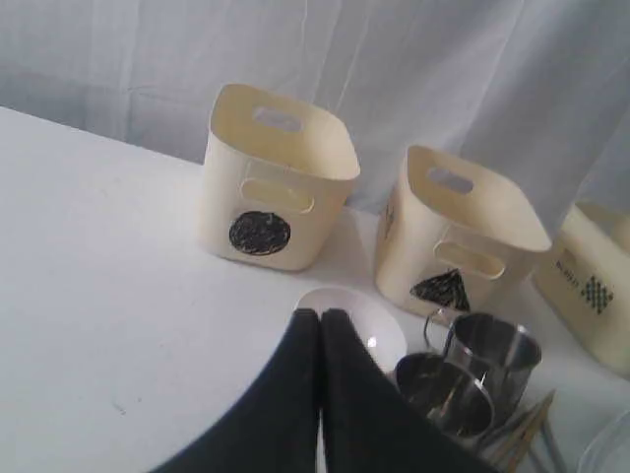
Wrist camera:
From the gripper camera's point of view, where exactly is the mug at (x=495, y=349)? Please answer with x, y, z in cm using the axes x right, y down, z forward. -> 19.3, 14.3, 51.7
